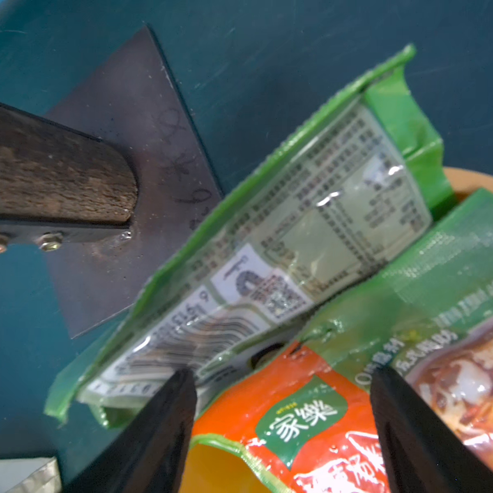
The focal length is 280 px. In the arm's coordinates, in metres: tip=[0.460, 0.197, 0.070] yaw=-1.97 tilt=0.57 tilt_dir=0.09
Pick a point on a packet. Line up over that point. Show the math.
Packet: pixel (208, 319)
Going straight down, the gripper lands at: (282, 384)
Offset right in the image ≈ -0.015 m
Offset up in the image ≈ 0.026 m
Image right, in the arm's axes = (cos(yaw), sin(yaw)) = (cos(-1.97), sin(-1.97)) = (-0.389, -0.921)
Image up, in the arm's axes = (-sin(yaw), cos(yaw)) = (0.921, -0.389)
Move = offset right × image right + offset up × image up = -0.015 × (-0.389, -0.921) + 0.026 × (0.921, -0.389) = (0.030, 0.004) m
New position = tip + move = (0.460, 0.197) + (0.030, 0.004) = (0.490, 0.201) m
Length of the move = √(0.030² + 0.004²) = 0.030 m
Lined up before the move (within 0.02 m)? 0.030 ≥ 0.02, so no
